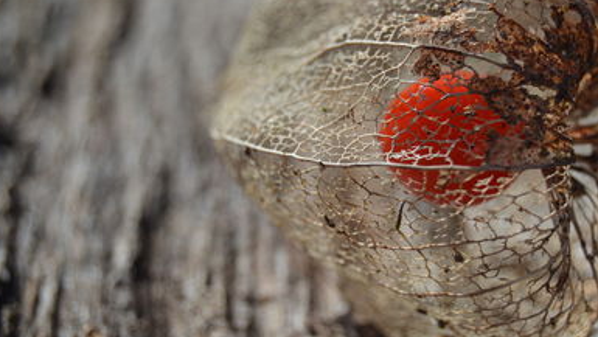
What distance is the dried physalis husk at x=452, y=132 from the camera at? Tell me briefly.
The depth is 9.8 centimetres.
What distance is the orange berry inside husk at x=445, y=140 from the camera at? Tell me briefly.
The depth is 9.8 centimetres.
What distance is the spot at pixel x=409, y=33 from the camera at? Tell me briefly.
The depth is 10.3 centimetres.
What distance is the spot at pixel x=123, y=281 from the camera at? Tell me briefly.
The depth is 12.2 centimetres.
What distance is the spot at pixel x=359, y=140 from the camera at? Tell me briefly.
The depth is 10.1 centimetres.
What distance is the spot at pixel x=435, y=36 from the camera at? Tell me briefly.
The depth is 10.2 centimetres.
